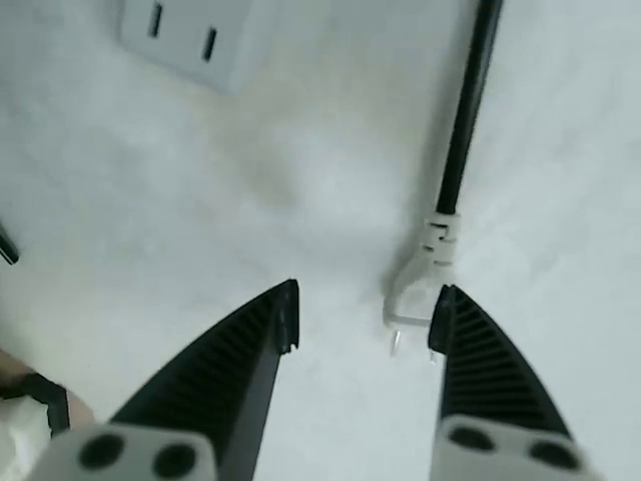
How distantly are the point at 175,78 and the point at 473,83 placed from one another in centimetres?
7.8

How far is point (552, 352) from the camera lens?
15.9 centimetres

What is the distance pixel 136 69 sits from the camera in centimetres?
12.3

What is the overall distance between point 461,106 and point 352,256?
5.5 cm

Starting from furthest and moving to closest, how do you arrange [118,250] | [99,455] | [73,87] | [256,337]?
[118,250], [73,87], [256,337], [99,455]

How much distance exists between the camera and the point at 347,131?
127 mm

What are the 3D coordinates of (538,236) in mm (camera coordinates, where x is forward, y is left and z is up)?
(138, -67, -1)

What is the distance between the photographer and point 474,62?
0.372 feet

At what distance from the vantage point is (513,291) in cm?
14.8

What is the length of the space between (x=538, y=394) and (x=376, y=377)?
3.55 inches

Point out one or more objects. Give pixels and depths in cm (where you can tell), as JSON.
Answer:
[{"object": "white outlet socket", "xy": [190, 35]}, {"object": "black cable", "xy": [466, 119]}, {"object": "white two-prong plug", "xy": [421, 286], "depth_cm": 14.5}]

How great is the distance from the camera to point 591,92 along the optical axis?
0.117m

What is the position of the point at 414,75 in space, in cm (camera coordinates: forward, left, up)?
(11.8, -2.6, 4.1)

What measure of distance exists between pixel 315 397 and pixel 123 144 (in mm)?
115

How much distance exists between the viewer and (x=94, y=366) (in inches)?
7.04

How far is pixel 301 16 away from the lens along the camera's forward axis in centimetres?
11.3

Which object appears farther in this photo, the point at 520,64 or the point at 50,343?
the point at 50,343

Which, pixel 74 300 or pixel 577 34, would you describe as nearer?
pixel 577 34
